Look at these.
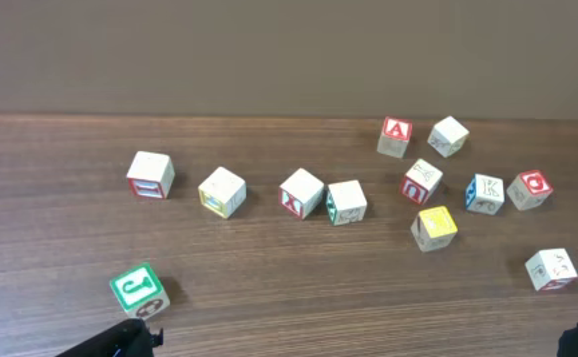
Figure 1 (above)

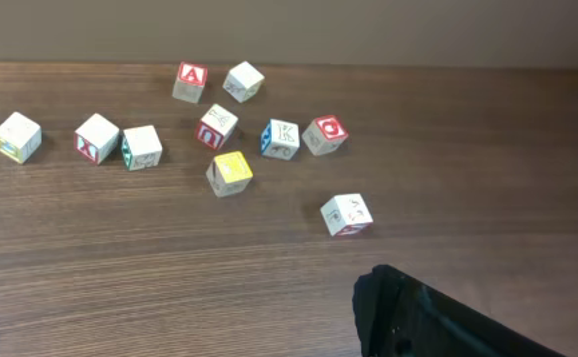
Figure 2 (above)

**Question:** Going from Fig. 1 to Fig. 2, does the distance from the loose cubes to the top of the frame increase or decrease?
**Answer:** Decrease.

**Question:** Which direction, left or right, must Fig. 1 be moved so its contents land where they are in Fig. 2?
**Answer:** Left.

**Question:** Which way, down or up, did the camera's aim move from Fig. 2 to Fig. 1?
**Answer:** Up.

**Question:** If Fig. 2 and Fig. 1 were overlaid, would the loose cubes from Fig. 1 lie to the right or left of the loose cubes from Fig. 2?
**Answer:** Right.

